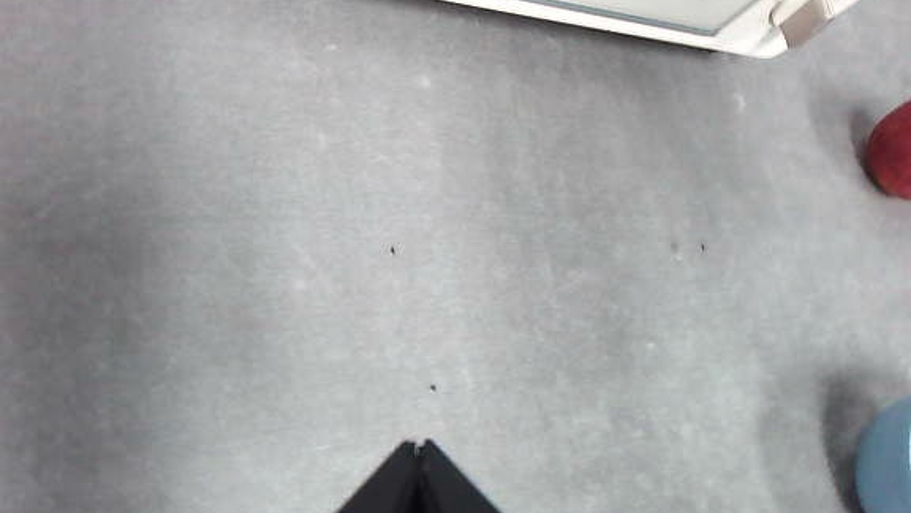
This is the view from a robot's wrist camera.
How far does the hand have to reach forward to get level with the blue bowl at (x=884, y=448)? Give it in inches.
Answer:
about 10.3 inches
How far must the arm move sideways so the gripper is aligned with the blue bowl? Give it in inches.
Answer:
10.7 inches to the right
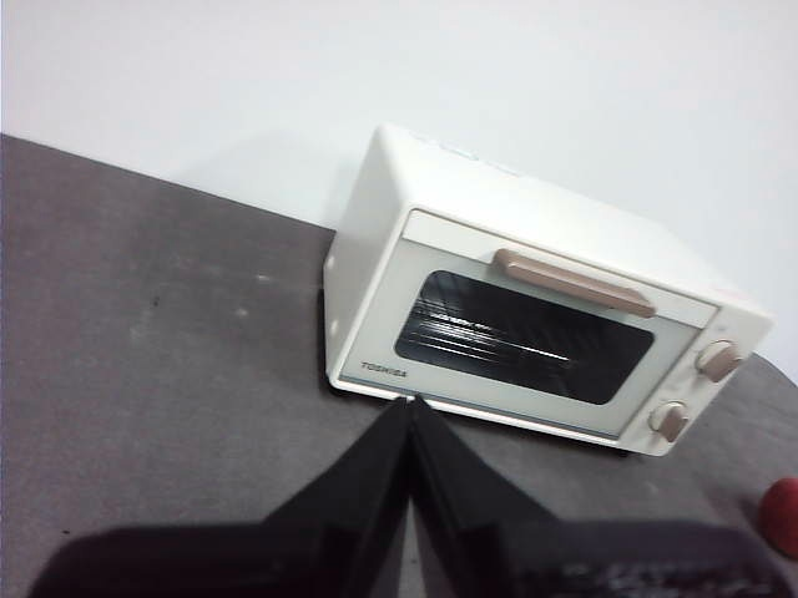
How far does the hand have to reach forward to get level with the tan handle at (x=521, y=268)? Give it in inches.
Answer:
about 10.9 inches
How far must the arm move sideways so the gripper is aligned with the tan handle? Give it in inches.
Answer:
3.1 inches to the right
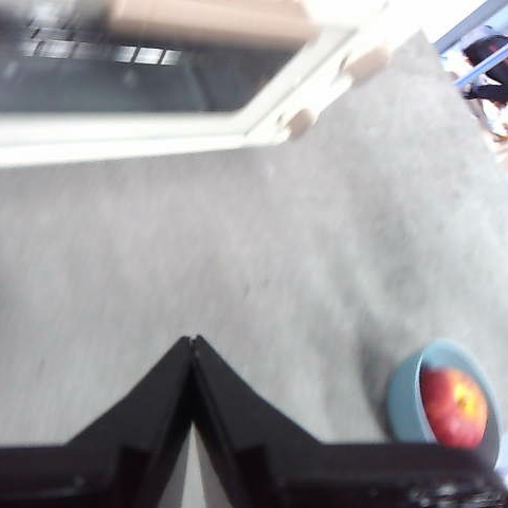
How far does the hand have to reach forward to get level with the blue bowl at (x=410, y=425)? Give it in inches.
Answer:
about 9.2 inches
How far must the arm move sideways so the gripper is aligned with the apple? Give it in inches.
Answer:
9.0 inches to the right
